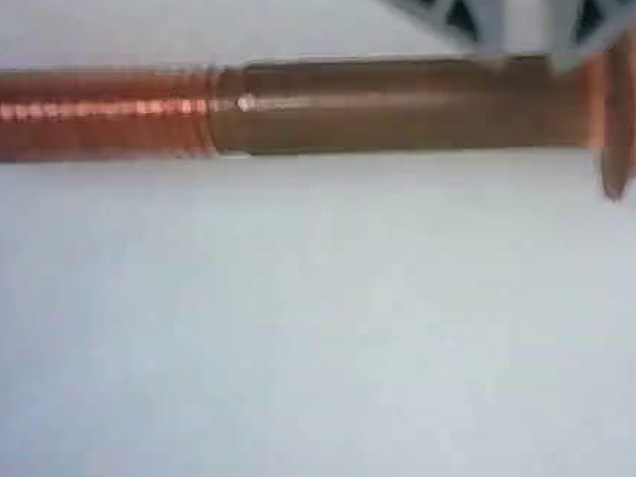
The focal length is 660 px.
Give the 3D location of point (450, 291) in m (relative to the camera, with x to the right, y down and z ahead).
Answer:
(0.032, 0.013, 0.162)

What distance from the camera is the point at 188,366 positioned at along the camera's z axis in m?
0.163

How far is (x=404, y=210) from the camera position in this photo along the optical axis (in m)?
0.165

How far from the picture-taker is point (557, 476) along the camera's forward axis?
156mm

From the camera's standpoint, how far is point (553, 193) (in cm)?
16.3

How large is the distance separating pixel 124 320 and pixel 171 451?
33 millimetres

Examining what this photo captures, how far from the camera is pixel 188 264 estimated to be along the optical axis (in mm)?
166

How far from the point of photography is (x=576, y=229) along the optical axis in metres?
0.162

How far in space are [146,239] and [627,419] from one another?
0.122 meters

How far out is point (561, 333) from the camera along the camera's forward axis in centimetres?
15.9

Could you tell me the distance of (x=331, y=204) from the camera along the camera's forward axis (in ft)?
0.544

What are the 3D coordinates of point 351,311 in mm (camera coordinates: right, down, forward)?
(8, 18, 162)

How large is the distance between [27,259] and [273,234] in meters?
0.062

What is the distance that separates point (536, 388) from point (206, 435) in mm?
79
